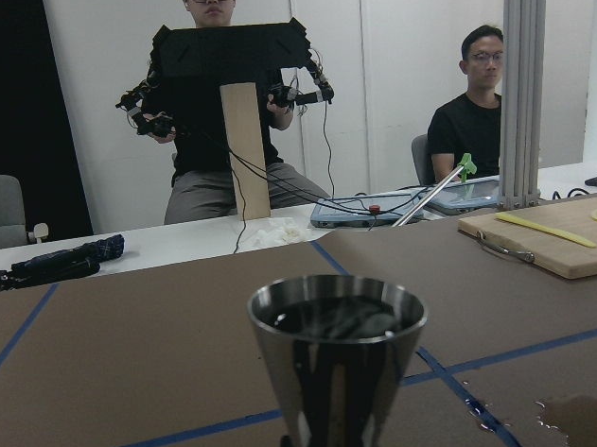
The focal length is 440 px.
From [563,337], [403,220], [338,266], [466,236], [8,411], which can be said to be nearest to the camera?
[8,411]

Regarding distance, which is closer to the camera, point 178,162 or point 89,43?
point 178,162

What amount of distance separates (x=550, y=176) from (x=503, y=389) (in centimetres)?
139.4

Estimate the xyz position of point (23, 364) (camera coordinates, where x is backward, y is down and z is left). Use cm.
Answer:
(-44.9, 14.5, 28.3)

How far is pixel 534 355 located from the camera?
1.262 feet

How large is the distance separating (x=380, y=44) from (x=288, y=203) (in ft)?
5.048

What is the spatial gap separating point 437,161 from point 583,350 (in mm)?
1682

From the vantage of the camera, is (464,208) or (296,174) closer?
(464,208)

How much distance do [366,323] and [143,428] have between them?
0.284 metres

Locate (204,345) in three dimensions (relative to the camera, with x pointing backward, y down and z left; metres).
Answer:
(-0.453, 0.126, 0.097)

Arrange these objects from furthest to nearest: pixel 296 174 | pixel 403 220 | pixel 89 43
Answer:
pixel 89 43 > pixel 296 174 > pixel 403 220

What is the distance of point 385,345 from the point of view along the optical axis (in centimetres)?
10.2

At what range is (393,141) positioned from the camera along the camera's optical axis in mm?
2809

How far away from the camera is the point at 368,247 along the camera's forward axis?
693 millimetres

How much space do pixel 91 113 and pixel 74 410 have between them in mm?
2233

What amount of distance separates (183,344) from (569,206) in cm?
66.3

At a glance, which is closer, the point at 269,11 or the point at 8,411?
the point at 8,411

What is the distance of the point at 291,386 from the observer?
0.110 m

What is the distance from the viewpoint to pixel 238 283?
597mm

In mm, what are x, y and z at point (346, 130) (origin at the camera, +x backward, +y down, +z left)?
(-2710, -571, -297)

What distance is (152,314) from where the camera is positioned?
0.535m

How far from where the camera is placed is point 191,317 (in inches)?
20.37

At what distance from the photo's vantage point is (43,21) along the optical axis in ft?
6.774
